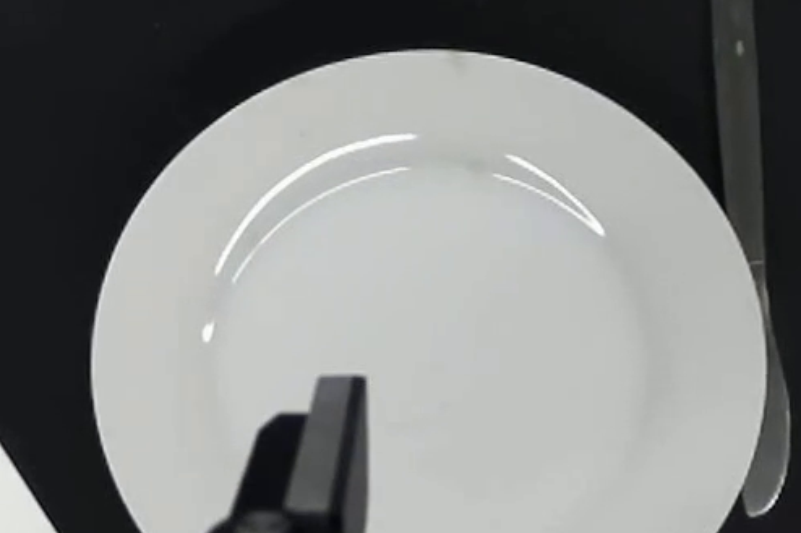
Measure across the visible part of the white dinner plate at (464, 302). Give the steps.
Real span ~ 24.2 cm
Edge pixels: (112, 259), (761, 404)
Apparent span = sqrt((761 - 112)**2 + (404 - 259)**2) = 665 px
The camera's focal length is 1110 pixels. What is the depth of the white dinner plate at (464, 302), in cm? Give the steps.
Distance from the camera = focal length * real span / apparent span = 1110 * 24.2 / 665 = 40.4 cm
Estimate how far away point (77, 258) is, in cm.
41.1
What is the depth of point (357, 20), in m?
0.387
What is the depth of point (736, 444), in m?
0.417
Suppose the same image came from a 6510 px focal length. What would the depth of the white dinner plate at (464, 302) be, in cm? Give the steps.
Distance from the camera = focal length * real span / apparent span = 6510 * 24.2 / 665 = 236.9 cm
